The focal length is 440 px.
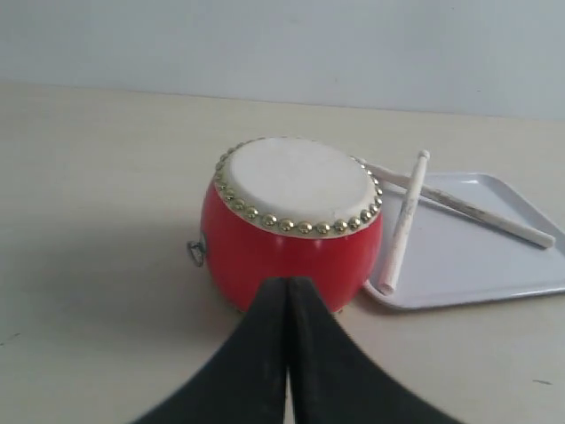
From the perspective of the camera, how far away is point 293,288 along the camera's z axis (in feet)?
0.354

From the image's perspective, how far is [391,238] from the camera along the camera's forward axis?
0.440 meters

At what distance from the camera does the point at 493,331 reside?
1.197 feet

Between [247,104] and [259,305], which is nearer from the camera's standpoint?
[259,305]

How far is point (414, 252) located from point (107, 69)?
1.591 feet

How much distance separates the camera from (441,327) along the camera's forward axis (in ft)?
1.181

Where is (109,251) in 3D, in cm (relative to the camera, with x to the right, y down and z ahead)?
(-14.7, 3.3, 37.6)

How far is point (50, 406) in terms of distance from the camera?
0.880 feet

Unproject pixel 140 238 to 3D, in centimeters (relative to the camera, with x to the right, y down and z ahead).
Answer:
(-12.6, 2.4, 39.3)

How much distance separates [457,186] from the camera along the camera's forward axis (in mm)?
544

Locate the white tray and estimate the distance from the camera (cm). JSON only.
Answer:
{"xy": [496, 267], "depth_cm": 42.9}

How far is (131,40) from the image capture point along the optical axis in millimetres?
595

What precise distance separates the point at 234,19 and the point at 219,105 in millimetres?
121

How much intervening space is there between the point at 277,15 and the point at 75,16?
10.47 inches

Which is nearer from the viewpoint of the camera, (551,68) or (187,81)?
(187,81)

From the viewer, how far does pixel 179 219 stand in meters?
0.421

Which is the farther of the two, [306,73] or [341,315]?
[306,73]

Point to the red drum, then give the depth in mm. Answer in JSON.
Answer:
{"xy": [292, 220], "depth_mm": 274}

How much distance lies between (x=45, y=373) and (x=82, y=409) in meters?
0.037
